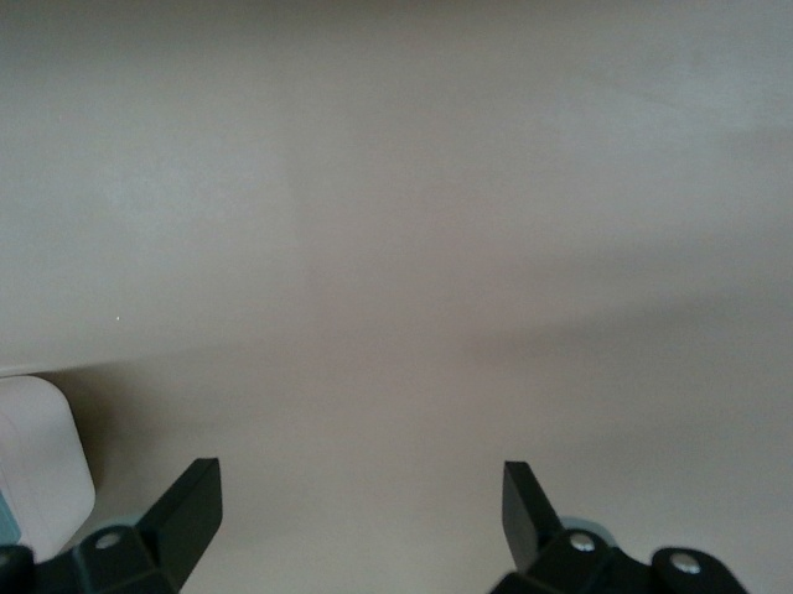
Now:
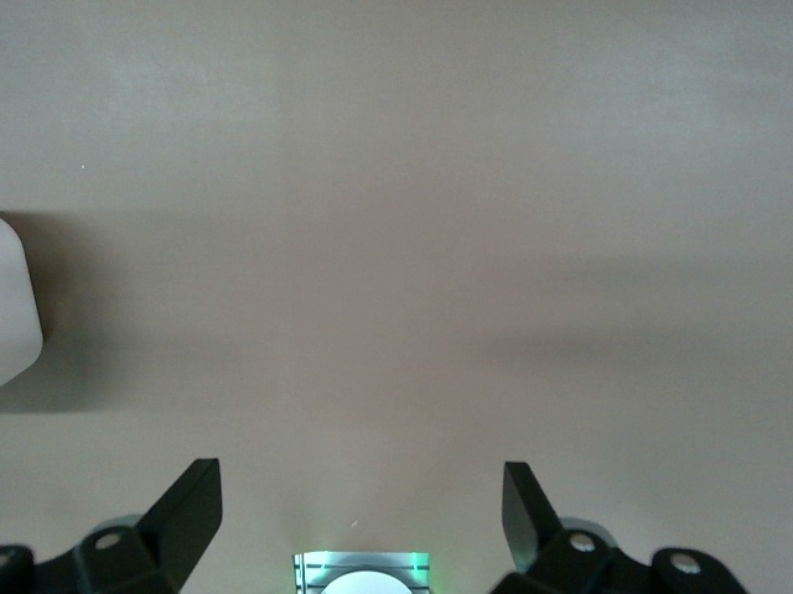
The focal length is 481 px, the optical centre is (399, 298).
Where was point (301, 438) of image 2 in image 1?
[363, 552]
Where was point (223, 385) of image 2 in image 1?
[277, 509]
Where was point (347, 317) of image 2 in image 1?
[392, 423]
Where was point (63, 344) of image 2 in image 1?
[114, 490]
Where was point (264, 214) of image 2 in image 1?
[296, 335]
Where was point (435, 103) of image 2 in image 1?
[448, 203]
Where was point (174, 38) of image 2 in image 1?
[190, 186]
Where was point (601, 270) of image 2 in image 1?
[643, 336]
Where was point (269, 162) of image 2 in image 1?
[294, 285]
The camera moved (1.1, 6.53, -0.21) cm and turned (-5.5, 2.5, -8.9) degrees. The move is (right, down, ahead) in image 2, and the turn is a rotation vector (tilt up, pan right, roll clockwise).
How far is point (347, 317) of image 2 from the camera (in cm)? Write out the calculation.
Match in image 1: (392, 423)
Lens distortion: small
Corrected for the turn = (392, 423) rotated by (5.5, -2.5, 8.9) degrees = (356, 371)
Disparity in y = 371 − 317 = 54 px
Pixels from centre = 371 − 298 = 73 px
Depth = (focal length × move down − pixels from centre × move ahead) / disparity = (481 × 6.53 − 73 × (-0.21)) / 54 = (3140.93 − (-15.33)) / 54 = 3156.26 / 54 = 58.4 cm
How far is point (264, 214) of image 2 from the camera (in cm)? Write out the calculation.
Match in image 1: (296, 335)
Lens distortion: small
Corrected for the turn = (296, 335) rotated by (5.5, -2.5, 8.9) degrees = (273, 271)
Disparity in y = 271 − 214 = 57 px
Pixels from centre = 271 − 298 = -27 px
Depth = (focal length × move down − pixels from centre × move ahead) / disparity = (481 × 6.53 − (-27) × (-0.21)) / 57 = (3140.93 − 5.67) / 57 = 3135.26 / 57 = 55.0 cm
